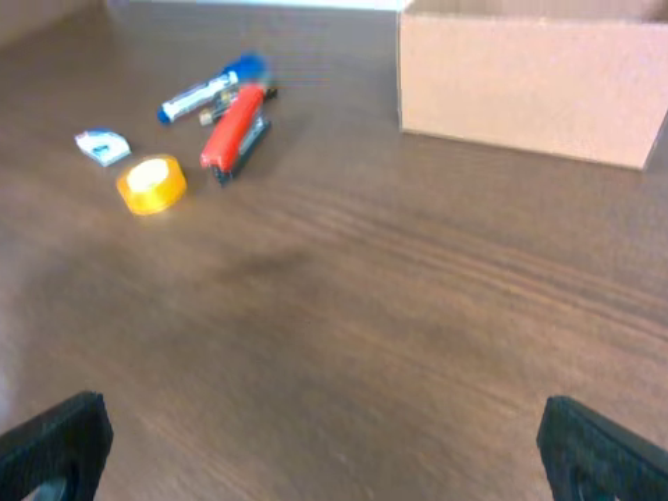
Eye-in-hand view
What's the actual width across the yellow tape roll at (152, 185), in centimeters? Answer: 5cm
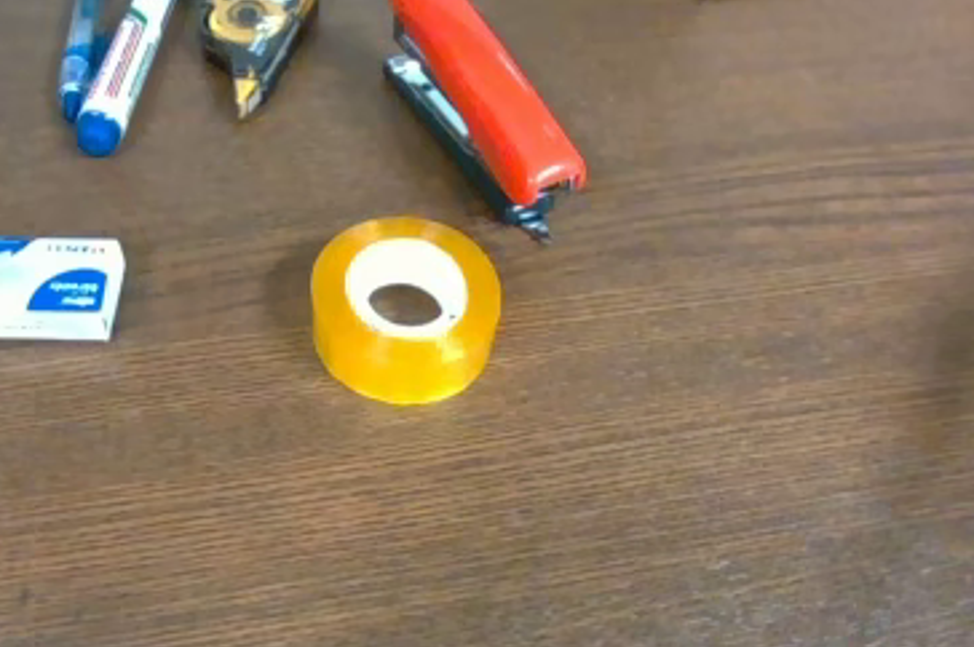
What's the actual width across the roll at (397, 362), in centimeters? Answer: 5cm
